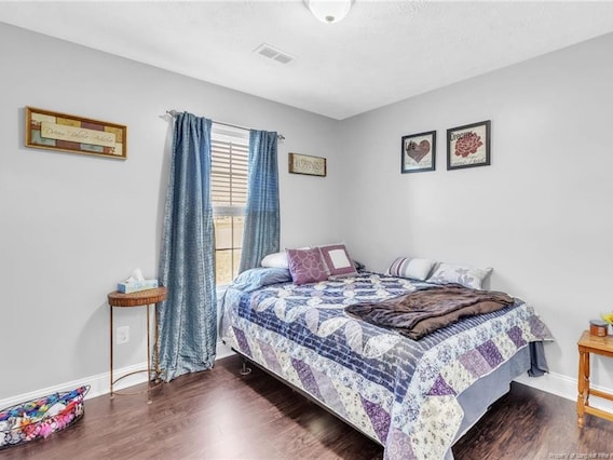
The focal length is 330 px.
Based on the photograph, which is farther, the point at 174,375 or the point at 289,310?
the point at 174,375

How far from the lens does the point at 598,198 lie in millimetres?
2200

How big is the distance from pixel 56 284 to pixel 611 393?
3.86m

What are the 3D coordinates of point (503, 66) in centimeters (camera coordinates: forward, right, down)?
(264, 161, -134)

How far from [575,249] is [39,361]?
381cm

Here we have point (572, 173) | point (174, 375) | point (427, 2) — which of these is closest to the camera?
point (427, 2)

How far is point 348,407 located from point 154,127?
2.53 m

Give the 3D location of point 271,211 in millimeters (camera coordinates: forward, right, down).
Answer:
(3439, -358, -195)

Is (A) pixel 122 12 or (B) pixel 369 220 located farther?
(B) pixel 369 220

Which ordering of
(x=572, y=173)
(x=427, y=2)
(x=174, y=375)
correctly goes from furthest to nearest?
(x=174, y=375) → (x=572, y=173) → (x=427, y=2)

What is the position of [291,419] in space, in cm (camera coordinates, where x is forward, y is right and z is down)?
(215, -9, 123)

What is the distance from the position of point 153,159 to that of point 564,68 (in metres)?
3.23

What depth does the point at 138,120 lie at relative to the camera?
8.86ft

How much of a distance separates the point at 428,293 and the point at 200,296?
6.15 feet

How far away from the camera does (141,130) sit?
272cm

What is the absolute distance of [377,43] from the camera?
2335 millimetres

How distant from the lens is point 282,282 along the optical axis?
300 centimetres

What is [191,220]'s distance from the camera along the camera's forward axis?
2.86 metres

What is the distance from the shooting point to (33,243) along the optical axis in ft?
7.53

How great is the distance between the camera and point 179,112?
2.85 m

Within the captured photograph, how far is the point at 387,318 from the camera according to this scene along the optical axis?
1893 millimetres

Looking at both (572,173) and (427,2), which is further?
(572,173)

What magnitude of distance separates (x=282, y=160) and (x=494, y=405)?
2.87 m
